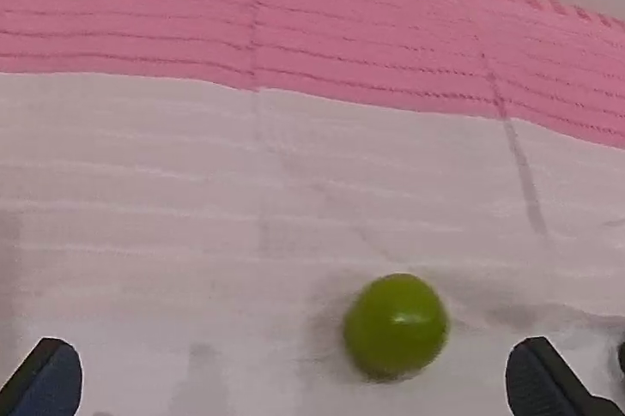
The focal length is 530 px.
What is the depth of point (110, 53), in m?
0.26
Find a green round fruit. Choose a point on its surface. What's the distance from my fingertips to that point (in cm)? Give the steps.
Where the fingertips would meet: pixel (294, 328), depth: about 13.1 cm
Green round fruit: pixel (396, 326), depth: about 17.6 cm
Ahead = object depth - fingertip depth = 17.6 - 13.1 = 4.5 cm
Right of the fingertips: about 3.5 cm
Down from the fingertips: about 1.2 cm
Straight-line distance = sqrt(ahead^2 + right^2 + down^2) = sqrt(4.5^2 + 3.5^2 + 1.2^2) = 5.8 cm
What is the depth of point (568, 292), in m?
0.22
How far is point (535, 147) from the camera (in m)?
0.27
